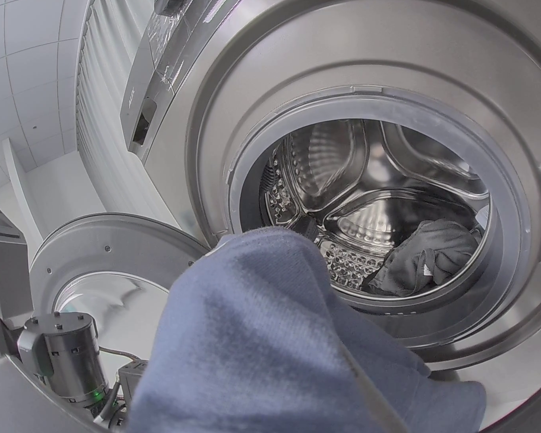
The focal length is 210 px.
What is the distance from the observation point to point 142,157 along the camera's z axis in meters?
0.333

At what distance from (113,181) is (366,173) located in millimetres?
2605

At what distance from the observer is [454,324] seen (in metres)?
0.163

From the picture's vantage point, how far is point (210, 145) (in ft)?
0.745

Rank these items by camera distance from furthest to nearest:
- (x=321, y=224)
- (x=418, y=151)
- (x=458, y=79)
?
(x=321, y=224), (x=418, y=151), (x=458, y=79)

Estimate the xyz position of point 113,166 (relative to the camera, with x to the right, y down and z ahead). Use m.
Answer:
(-1.677, -0.499, 1.862)

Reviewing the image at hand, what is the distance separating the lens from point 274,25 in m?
0.113

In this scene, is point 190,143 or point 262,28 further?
point 190,143

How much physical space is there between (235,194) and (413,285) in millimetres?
289

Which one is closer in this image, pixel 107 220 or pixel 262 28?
pixel 262 28

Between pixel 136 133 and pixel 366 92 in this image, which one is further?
pixel 136 133

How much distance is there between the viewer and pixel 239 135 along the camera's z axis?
0.195 m

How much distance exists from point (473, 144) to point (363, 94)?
78 mm

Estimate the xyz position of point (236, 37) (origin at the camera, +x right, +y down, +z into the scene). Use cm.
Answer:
(-3.1, -14.3, 13.0)

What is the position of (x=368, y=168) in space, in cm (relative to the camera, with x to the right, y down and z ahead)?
(20.9, -10.1, 40.0)

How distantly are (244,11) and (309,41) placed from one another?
0.194ft

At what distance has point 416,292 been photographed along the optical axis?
0.843 ft

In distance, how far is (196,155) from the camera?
247mm

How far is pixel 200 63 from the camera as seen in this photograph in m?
0.159

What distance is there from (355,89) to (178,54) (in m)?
0.179

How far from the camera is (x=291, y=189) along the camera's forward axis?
55.2 centimetres

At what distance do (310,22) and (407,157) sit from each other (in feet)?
1.093

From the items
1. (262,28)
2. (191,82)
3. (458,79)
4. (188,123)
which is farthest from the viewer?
(188,123)
